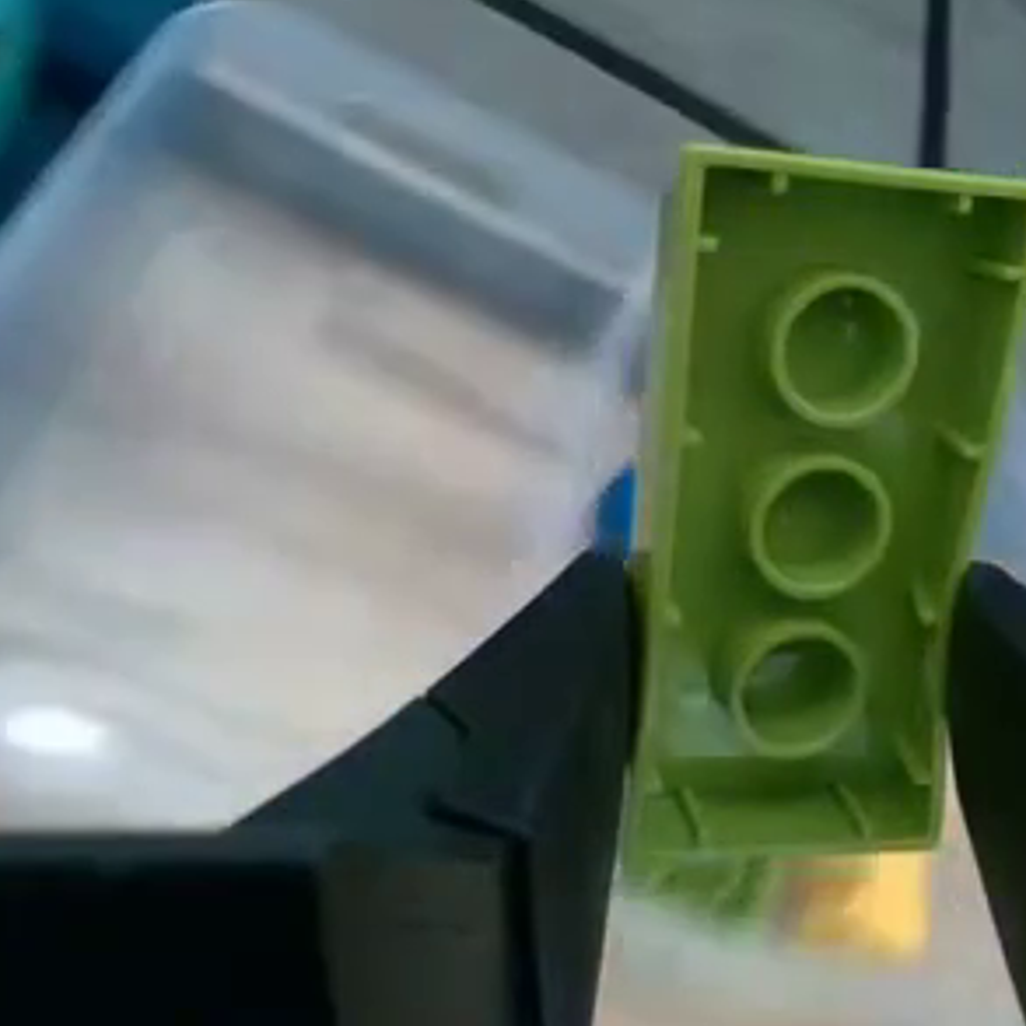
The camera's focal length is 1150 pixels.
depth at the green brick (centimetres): 10
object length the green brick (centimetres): 6
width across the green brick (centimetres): 3
